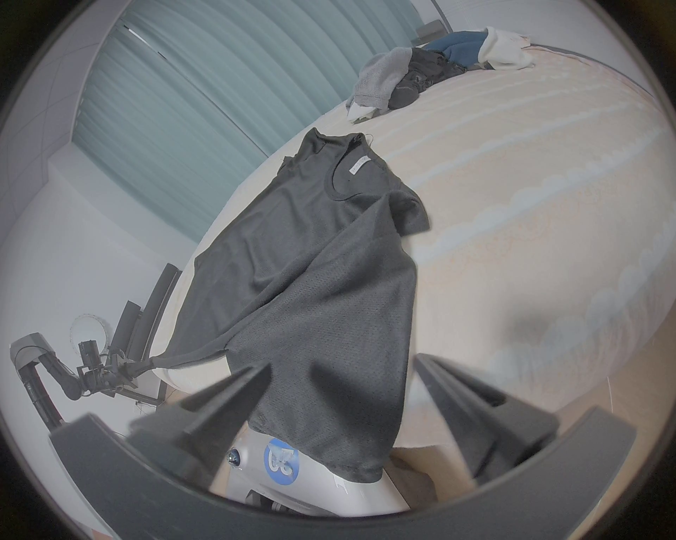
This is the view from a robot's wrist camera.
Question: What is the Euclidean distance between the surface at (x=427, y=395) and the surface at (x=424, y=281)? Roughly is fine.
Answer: 6cm

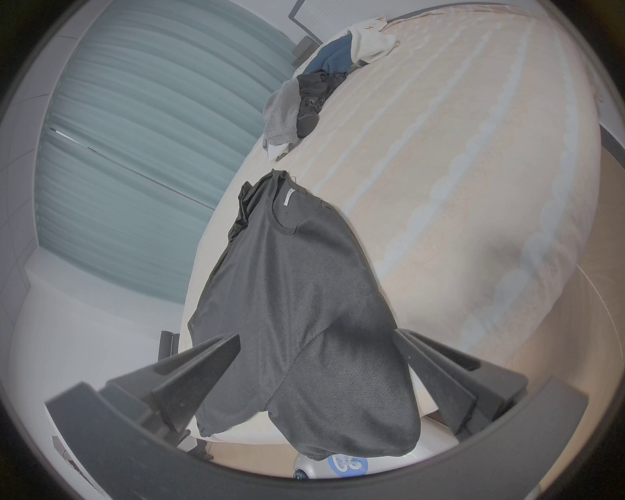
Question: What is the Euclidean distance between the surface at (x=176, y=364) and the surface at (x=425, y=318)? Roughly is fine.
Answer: 14cm

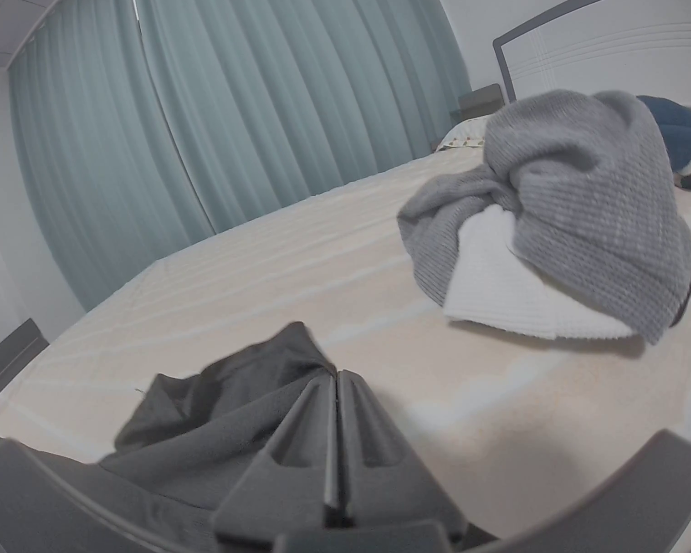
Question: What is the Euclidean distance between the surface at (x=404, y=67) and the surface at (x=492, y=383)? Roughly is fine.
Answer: 150cm

